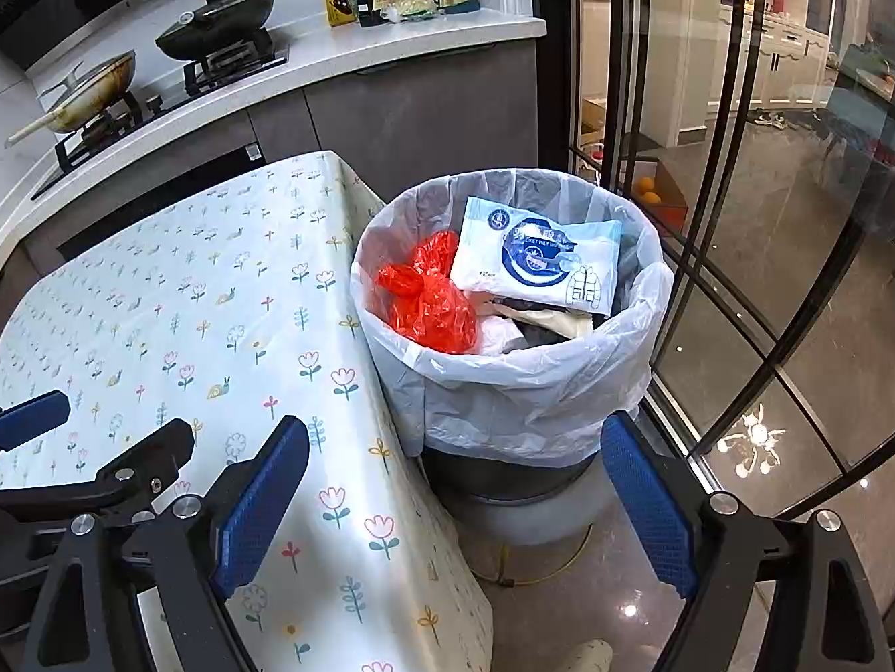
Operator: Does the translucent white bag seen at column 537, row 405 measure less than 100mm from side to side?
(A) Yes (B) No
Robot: B
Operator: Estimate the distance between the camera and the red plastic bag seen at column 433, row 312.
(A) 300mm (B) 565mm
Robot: A
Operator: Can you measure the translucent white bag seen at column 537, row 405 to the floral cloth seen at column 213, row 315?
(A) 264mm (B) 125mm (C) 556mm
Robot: A
